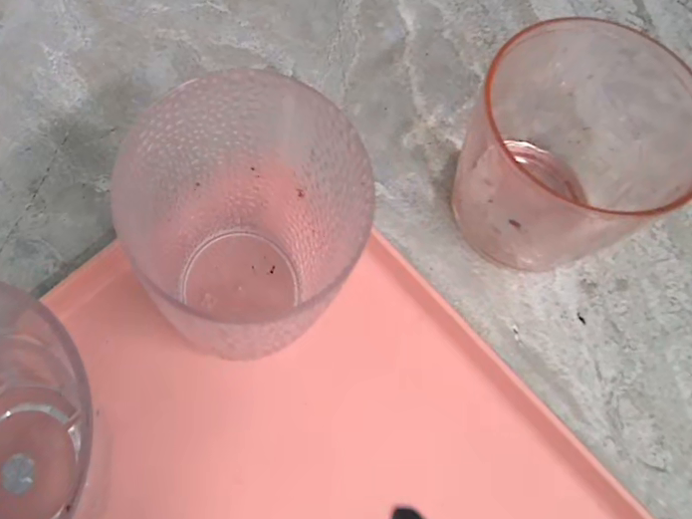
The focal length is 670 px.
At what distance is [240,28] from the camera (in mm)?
334

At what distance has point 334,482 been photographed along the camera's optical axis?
0.270m

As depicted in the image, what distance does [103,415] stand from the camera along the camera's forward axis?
26.2cm

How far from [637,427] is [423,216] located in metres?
0.106

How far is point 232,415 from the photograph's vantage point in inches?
10.67

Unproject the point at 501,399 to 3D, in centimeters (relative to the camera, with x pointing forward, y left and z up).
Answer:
(28.7, -5.4, -4.7)

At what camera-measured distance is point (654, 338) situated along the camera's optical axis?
1.017 ft

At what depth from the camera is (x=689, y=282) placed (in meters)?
0.320

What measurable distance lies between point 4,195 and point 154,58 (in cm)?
9.9

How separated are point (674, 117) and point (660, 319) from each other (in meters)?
0.087

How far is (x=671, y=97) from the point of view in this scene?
259 mm

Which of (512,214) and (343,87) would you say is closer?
(512,214)

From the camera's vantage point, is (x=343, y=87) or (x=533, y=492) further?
(x=343, y=87)

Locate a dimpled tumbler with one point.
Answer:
[242, 213]

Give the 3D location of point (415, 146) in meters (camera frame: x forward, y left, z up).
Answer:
(0.324, -0.030, 0.050)

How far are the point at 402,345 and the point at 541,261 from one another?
0.204 ft

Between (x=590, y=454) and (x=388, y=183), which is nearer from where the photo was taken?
(x=590, y=454)

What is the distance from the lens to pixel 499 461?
0.925ft
